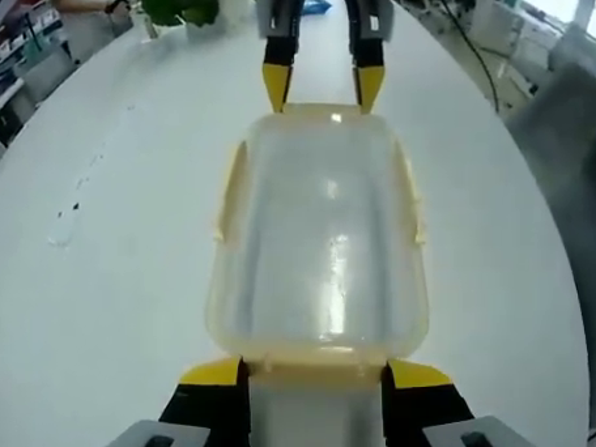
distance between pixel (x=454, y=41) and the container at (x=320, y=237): 3.693 m
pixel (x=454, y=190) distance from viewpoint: 0.251 m
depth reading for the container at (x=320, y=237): 0.215 m
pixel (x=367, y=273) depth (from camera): 0.197 m
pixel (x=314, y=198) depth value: 0.234 m
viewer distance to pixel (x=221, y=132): 0.317 m
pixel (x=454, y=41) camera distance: 2.451 m
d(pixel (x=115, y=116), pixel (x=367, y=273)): 0.470 m
